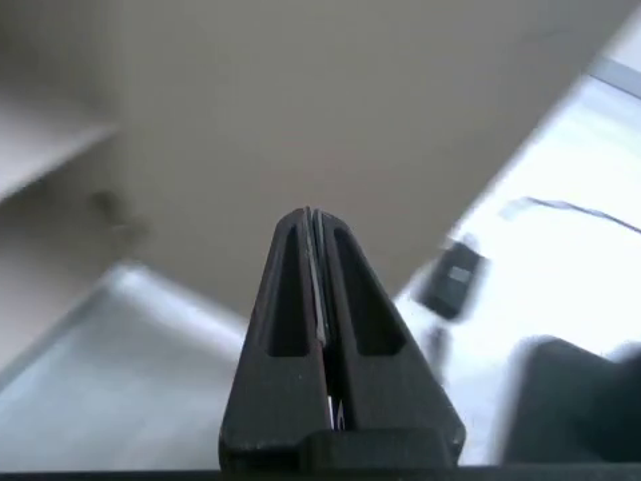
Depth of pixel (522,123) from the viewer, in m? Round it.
Close to 0.31 meters.

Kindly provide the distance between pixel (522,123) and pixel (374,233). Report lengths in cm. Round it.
17 centimeters

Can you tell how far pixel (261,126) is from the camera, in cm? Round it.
41 centimeters from the camera.

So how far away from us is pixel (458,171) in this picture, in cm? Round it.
36 centimeters or so.

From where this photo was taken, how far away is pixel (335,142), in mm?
I'd say 389 millimeters.

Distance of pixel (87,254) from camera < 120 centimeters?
Yes

